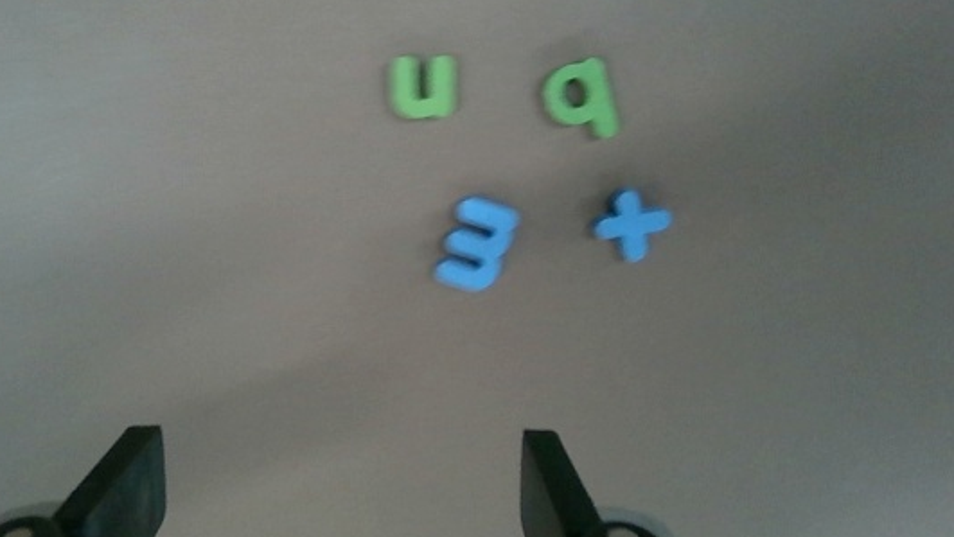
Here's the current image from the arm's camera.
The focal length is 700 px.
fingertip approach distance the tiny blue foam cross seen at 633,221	124 millimetres.
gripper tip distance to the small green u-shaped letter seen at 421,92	160 millimetres.
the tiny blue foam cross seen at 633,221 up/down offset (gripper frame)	Up 48 millimetres.
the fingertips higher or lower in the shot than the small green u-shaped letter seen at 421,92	Lower.
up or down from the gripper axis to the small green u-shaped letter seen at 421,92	Up.
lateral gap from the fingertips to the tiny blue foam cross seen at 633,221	Right 111 millimetres.
